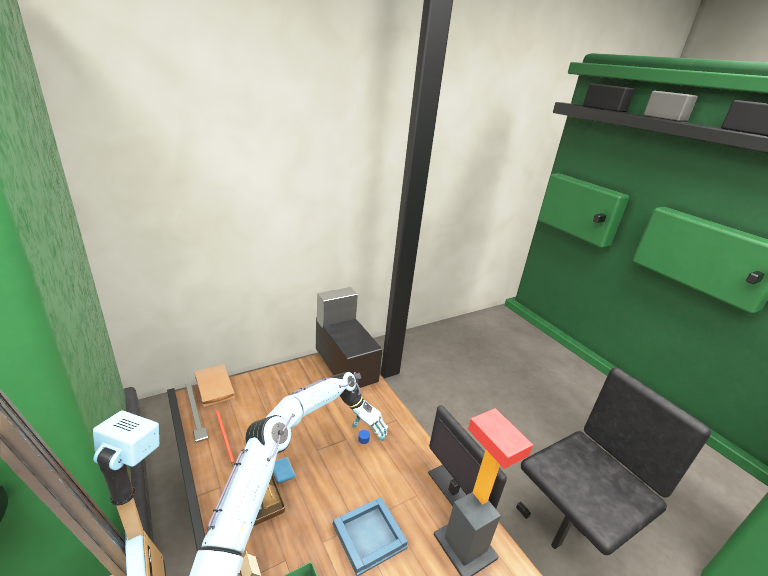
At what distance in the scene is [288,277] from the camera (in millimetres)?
3018

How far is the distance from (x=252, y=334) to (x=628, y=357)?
103.38 inches

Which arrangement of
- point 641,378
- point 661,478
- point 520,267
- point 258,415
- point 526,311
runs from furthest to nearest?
point 520,267 → point 526,311 → point 641,378 → point 661,478 → point 258,415

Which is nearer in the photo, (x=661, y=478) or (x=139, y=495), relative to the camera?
(x=661, y=478)

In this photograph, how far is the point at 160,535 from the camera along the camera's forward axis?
6.897ft

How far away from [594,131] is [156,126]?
8.628 feet

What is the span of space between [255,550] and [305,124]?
7.316 feet

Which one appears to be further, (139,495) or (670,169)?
(670,169)

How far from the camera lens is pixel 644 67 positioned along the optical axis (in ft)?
7.747

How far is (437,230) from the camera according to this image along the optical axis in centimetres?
353.9

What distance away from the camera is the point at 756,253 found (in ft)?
6.629

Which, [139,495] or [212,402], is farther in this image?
[139,495]

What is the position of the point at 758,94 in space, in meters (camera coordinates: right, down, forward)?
(1.797, -0.928, 2.005)

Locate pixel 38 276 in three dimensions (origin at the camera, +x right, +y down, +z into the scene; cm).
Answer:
(-91.9, -3.1, 111.1)

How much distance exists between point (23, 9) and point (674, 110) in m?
3.103

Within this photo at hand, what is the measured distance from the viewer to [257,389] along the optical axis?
187.4 cm

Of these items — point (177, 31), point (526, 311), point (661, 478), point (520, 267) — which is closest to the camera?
point (661, 478)

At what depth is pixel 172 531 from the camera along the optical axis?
212.4 centimetres

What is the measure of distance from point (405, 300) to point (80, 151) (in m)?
2.046

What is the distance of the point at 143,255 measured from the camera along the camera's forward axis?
8.052 feet

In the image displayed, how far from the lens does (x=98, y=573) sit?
1.568m

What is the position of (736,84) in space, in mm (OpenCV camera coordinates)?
(1706, -985, 2023)

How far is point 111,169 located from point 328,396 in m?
1.761
